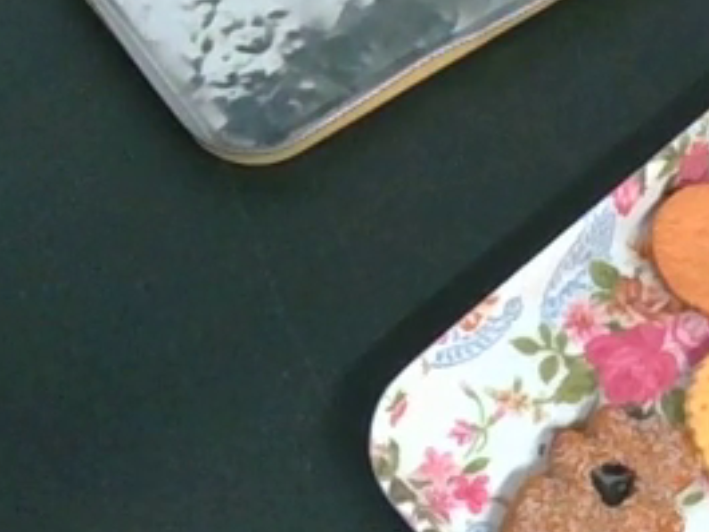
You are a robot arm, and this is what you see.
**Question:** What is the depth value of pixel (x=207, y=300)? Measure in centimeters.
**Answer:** 31.4

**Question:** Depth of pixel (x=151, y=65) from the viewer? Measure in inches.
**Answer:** 13.0

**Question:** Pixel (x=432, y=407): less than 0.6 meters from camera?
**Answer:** yes

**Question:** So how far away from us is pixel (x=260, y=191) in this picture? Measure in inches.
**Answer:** 12.8

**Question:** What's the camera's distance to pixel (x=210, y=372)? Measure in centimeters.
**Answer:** 30.7

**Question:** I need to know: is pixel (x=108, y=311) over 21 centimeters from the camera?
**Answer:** yes

